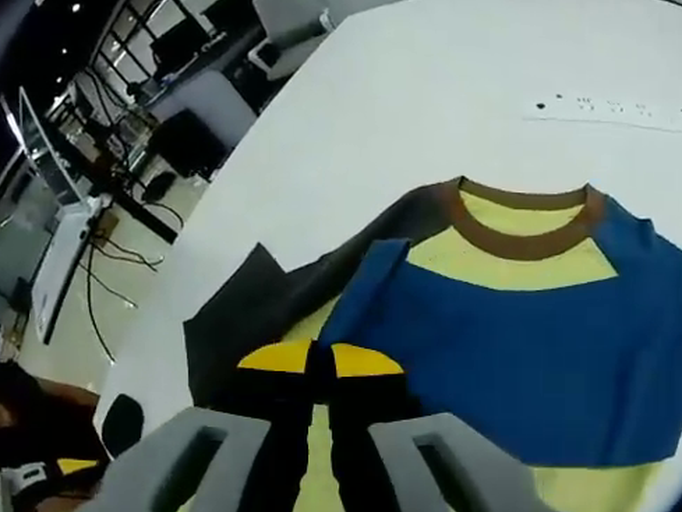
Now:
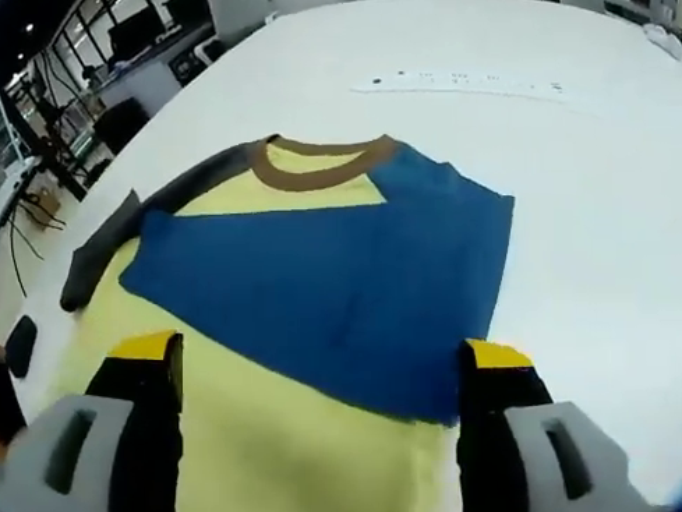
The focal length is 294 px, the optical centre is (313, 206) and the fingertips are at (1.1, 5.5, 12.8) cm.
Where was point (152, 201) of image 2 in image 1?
[330, 268]
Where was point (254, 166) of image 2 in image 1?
[454, 222]
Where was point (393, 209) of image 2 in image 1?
[628, 284]
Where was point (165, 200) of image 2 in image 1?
[343, 264]
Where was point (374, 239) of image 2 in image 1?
[620, 322]
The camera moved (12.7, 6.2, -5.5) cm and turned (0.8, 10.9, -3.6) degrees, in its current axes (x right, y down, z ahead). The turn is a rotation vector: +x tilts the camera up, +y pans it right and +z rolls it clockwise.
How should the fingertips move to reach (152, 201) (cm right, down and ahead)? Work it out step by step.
Match in image 1: (330, 268)
Lens distortion: too large to triangulate
Estimated depth ≈ 27.5 cm
Right of the camera ≈ -16.9 cm
Down from the camera ≈ -0.5 cm
Offset = (right, down, depth) - fingertips = (-16.9, -0.5, 27.5) - (1.1, 5.5, 12.8) = (-18.0, -6.0, 14.7) cm
Between the fingers? no
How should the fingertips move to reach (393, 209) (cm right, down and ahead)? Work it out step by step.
Match in image 1: (628, 284)
Lens distortion: too large to triangulate
Estimated depth ≈ 20.0 cm
Right of the camera ≈ 5.6 cm
Down from the camera ≈ 0.2 cm
Offset = (right, down, depth) - fingertips = (5.6, 0.2, 20.0) - (1.1, 5.5, 12.8) = (4.5, -5.3, 7.2) cm
Between the fingers? no
